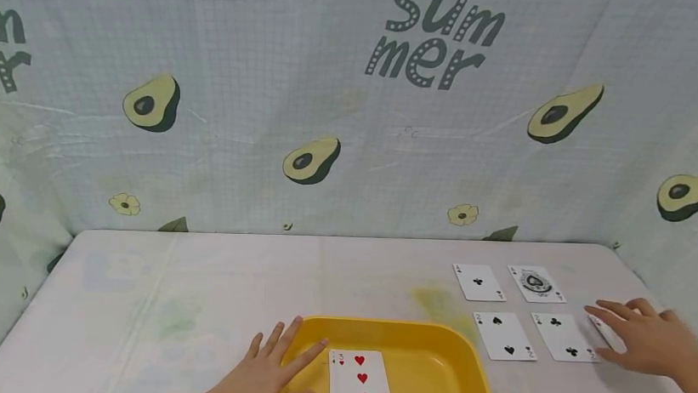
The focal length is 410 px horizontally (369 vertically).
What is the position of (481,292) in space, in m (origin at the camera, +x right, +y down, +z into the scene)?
(0.212, 0.174, 0.690)

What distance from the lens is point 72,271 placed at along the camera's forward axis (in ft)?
2.001

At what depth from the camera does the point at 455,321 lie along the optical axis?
0.633m

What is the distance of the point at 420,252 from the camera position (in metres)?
0.765

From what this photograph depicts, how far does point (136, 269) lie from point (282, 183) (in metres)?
0.298

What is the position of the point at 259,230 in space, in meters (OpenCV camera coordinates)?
(-0.169, 0.071, 0.758)

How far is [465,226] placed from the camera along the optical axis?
797mm

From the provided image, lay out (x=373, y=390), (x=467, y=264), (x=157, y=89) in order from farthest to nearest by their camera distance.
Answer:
(x=467, y=264) > (x=157, y=89) > (x=373, y=390)

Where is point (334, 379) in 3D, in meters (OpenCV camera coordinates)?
(-0.017, 0.267, 0.521)

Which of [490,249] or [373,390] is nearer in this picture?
[373,390]

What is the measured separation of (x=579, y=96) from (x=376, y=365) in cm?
51.3

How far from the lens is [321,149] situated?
2.186 ft

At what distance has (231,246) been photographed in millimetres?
726

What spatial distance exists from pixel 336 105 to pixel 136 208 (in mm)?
409

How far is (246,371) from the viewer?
1.434ft

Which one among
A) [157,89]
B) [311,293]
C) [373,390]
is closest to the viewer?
[373,390]

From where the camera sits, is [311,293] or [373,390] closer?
[373,390]

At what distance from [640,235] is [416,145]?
0.425m

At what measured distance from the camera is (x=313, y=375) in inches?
20.53

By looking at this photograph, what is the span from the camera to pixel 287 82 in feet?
1.906

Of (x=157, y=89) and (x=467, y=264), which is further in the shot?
(x=467, y=264)

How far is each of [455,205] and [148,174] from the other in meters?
0.541

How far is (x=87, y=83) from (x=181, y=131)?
0.147 m
